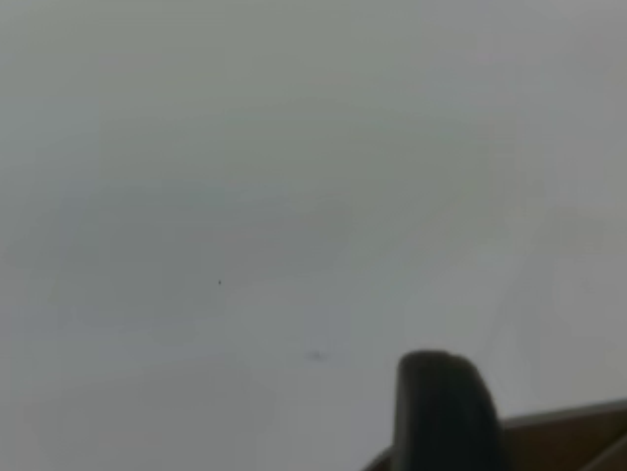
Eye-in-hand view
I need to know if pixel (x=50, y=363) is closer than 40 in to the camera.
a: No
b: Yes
b
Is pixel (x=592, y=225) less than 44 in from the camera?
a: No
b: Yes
b
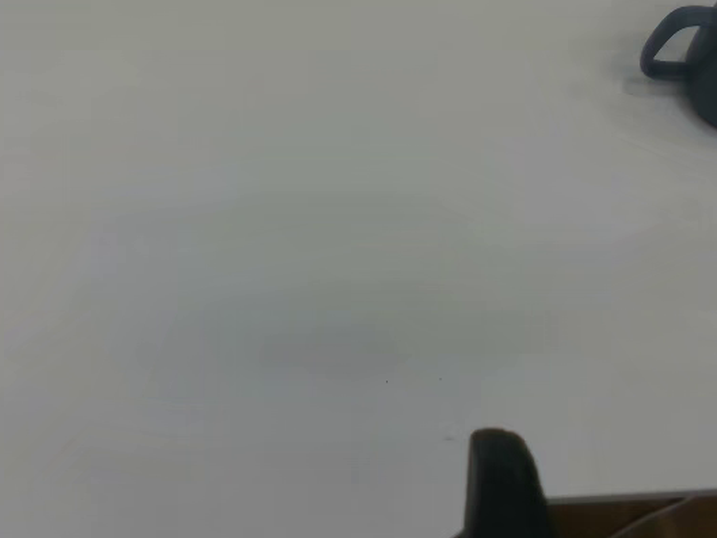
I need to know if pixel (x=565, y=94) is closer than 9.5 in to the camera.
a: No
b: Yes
a
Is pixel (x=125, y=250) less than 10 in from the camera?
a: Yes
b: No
b
